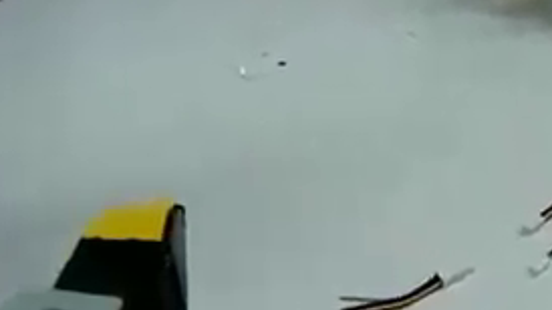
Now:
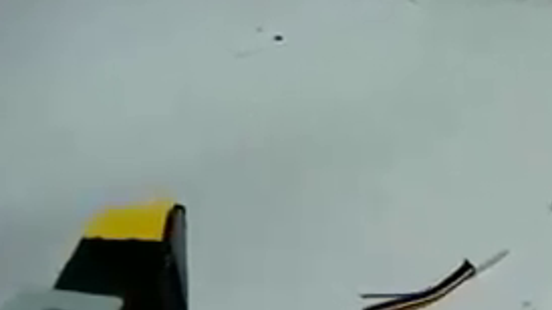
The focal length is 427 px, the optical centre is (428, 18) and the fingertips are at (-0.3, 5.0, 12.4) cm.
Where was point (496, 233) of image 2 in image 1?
[467, 251]
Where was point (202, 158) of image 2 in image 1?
[203, 167]
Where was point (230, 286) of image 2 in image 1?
[226, 288]
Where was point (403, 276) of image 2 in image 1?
[379, 284]
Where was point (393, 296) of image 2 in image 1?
[368, 300]
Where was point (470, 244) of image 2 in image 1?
[442, 259]
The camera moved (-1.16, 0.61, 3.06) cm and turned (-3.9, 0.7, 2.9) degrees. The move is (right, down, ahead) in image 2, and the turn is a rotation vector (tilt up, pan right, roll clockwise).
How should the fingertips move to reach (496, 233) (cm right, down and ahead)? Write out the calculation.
In image 1: (467, 251)
Lens distortion: significant, but it mostly cancels in the depth
Without the rotation = (467, 251) rotated by (3.9, -0.7, -2.9) degrees = (471, 212)
Shift in x = 471 − 496 = -25 px
Pixels from centre = 471 − 428 = 43 px
Depth = (focal length × move right − pixels from centre × move ahead) ÷ shift = (427 × (-1.16) − 43 × 3.06) ÷ (-25) = (-495.32 − 131.58) ÷ (-25) = -626.9 ÷ (-25) = 25.1 cm
Right of the camera ≈ 4.5 cm
Down from the camera ≈ 14.1 cm
Offset = (right, down, depth) − fingertips = (4.5, 14.1, 25.1) − (-0.3, 5.0, 12.4) = (4.8, 9.1, 12.7) cm
If I closed now, would that point be between the fingertips? no
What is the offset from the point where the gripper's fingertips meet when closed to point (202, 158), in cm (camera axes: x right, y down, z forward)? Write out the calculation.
In image 1: (203, 167)
Lens distortion: too large to triangulate
Depth by eye ≈ 27.8 cm
Right of the camera ≈ -17.1 cm
Down from the camera ≈ 10.6 cm
Offset = (right, down, depth) − fingertips = (-17.1, 10.6, 27.8) − (-0.3, 5.0, 12.4) = (-16.8, 5.6, 15.4) cm
If I closed now, would that point be between the fingertips? no
